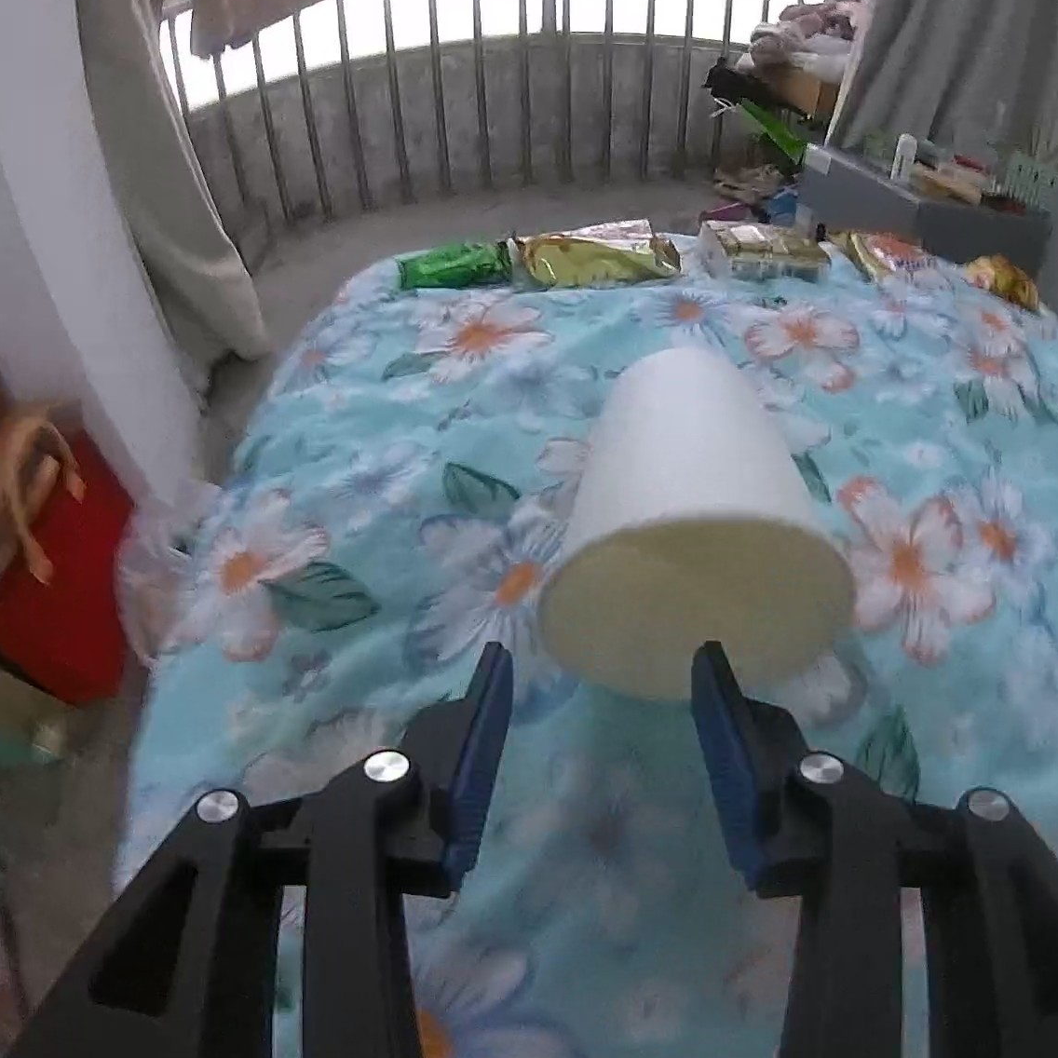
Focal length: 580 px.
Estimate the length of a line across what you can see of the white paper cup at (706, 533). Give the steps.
Actual size ≈ 6.6 cm
Edges: (576, 492), (854, 581)
Size in pixels = sqrt((854 - 576)^2 + (581 - 492)^2) = 292 px
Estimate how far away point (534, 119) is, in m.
1.689
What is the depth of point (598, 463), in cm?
14.1
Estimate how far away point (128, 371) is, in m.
0.717
